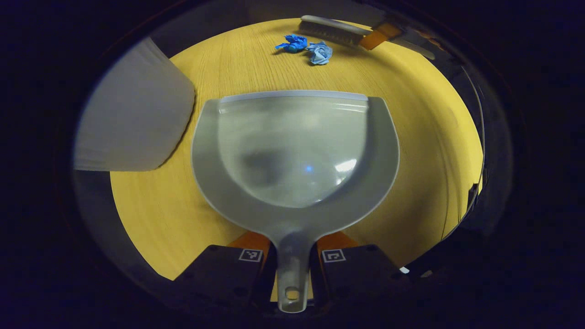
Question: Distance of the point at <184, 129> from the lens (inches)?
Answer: approximately 6 in

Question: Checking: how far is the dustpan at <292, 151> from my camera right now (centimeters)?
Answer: approximately 15 cm

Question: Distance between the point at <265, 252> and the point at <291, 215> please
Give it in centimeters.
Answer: approximately 5 cm

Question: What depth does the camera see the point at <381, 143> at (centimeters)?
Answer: approximately 13 cm

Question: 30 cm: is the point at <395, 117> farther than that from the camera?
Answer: no

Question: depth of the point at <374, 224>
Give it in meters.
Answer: approximately 0.15 m

